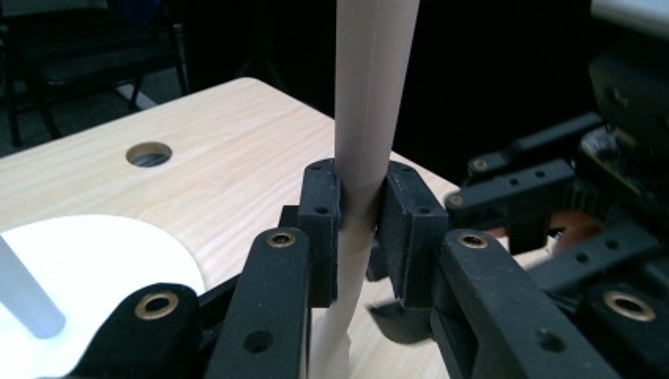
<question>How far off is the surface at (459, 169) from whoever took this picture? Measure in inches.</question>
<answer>51.5 in</answer>
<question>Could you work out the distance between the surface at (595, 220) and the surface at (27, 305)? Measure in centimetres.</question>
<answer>31.1 cm</answer>
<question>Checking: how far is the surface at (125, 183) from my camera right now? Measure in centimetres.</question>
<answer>36.5 cm</answer>
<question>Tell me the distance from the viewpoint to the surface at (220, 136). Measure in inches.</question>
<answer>18.0 in</answer>
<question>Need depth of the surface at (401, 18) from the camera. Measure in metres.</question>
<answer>0.070 m</answer>
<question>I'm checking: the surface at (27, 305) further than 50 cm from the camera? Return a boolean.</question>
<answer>False</answer>
